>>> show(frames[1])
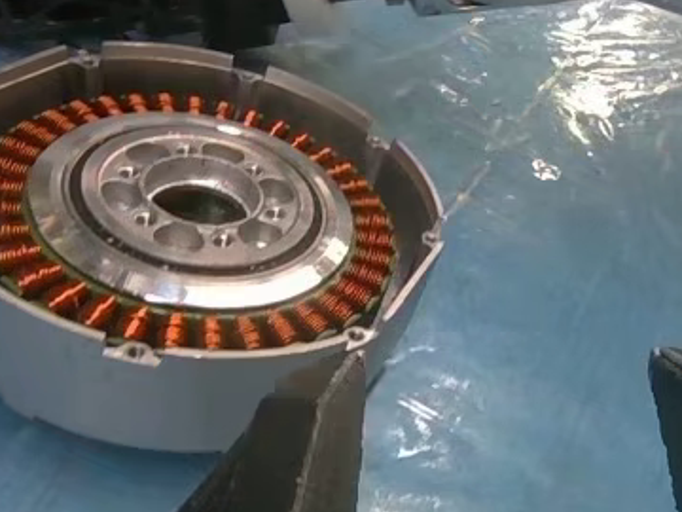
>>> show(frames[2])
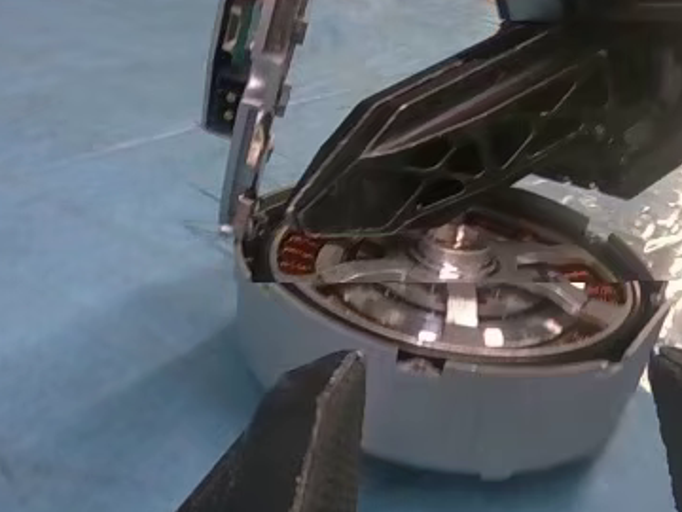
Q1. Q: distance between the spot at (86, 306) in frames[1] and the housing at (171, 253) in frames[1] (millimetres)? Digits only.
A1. 17

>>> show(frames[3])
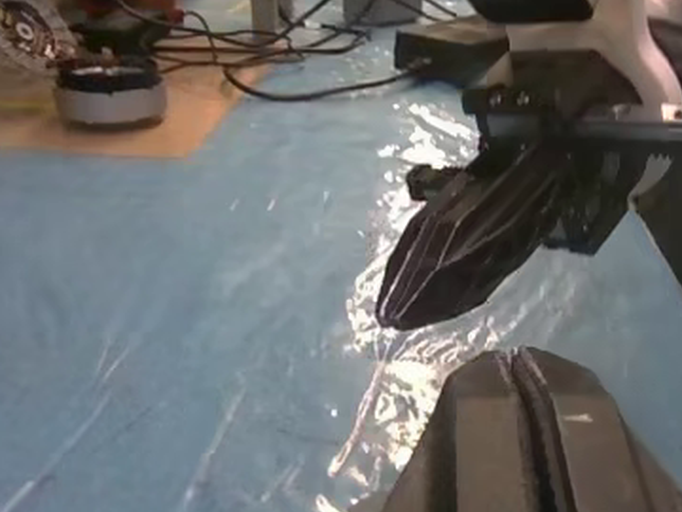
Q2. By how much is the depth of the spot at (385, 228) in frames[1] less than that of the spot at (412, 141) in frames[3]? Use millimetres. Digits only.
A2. 484

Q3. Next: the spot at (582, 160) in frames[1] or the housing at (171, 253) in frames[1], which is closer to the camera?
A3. housing at (171, 253) in frames[1]

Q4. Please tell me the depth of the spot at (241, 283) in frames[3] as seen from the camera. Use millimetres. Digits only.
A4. 425

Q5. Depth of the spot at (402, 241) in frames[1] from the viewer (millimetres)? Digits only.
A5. 155

